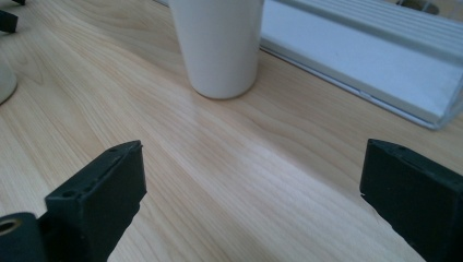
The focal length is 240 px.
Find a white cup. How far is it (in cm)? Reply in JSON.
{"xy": [217, 24], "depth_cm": 16.3}
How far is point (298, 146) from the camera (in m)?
0.186
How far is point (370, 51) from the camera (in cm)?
22.9
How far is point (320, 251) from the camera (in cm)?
14.3
